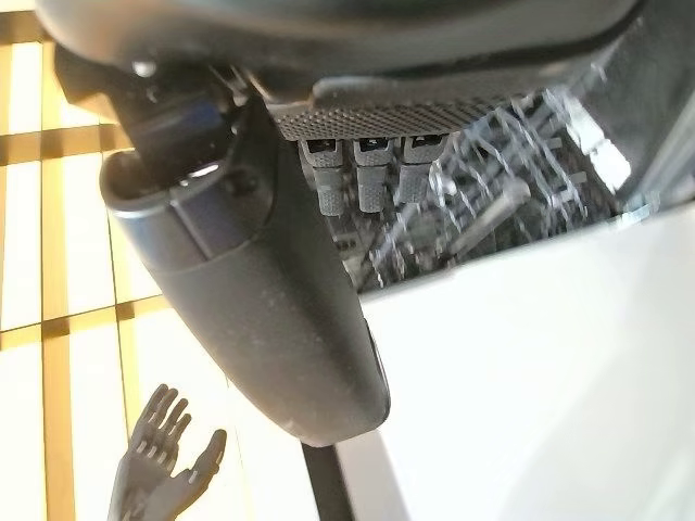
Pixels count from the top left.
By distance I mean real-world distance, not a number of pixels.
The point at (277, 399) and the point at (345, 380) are 1.7 cm apart.
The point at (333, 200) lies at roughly 15.1 cm from the camera.
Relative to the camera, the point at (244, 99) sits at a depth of 5.1 cm.
